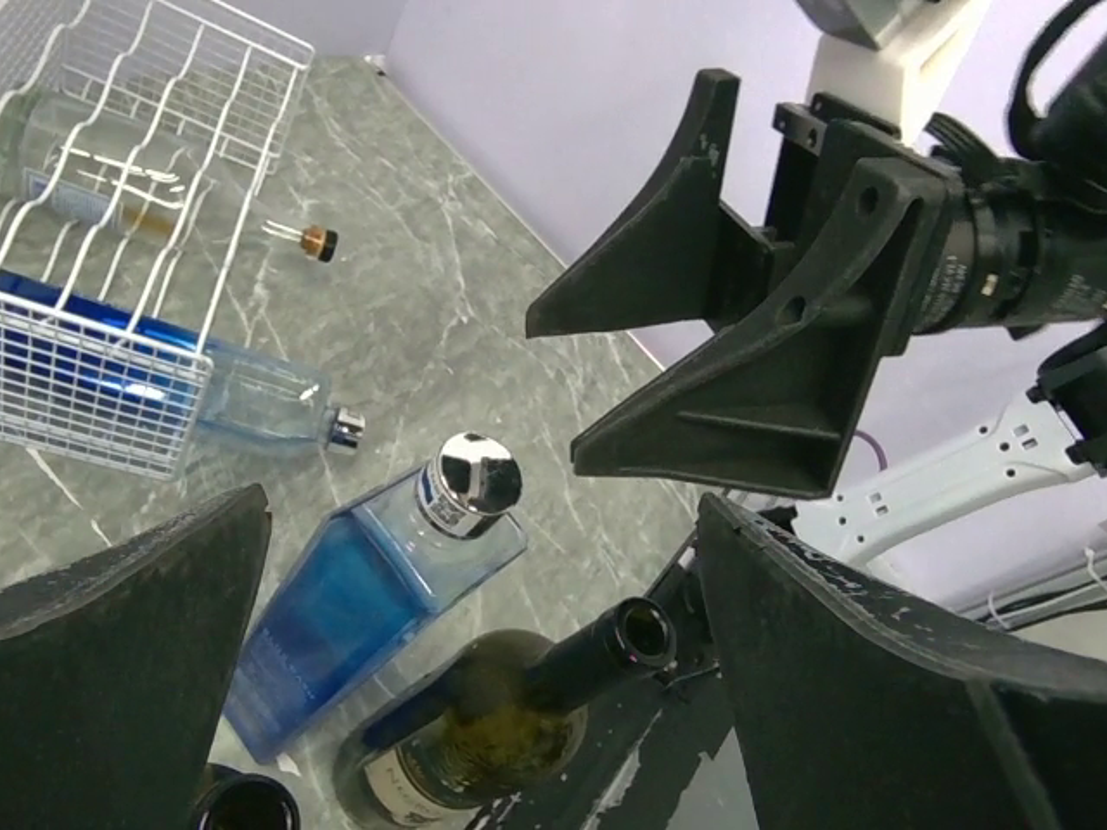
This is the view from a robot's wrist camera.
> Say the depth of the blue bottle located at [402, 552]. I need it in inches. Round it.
11 inches
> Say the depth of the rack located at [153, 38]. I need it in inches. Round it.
27 inches
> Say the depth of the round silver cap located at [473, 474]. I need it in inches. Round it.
10 inches
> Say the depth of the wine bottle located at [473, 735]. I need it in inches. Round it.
13 inches
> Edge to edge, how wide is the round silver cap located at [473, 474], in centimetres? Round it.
4 centimetres
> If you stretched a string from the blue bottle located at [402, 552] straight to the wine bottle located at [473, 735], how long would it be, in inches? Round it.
5 inches
